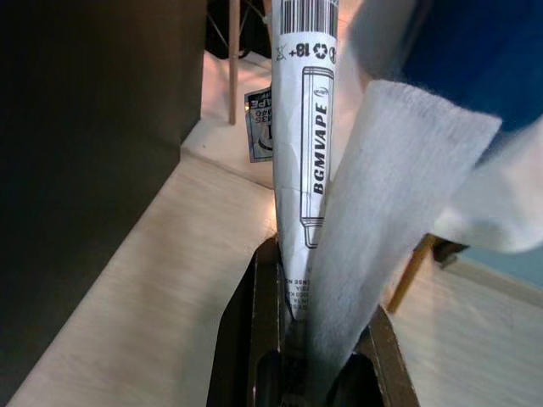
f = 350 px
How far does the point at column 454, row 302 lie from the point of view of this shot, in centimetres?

Close to 90.3 centimetres.

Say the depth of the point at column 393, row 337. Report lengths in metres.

The depth is 0.064 metres.

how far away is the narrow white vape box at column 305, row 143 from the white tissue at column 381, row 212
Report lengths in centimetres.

Estimated: 2.2 centimetres.

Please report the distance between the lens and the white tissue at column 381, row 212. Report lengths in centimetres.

It's about 6.7 centimetres away.

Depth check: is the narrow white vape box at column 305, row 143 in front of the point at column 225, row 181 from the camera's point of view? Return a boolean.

True

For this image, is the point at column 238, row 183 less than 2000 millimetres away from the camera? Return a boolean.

True

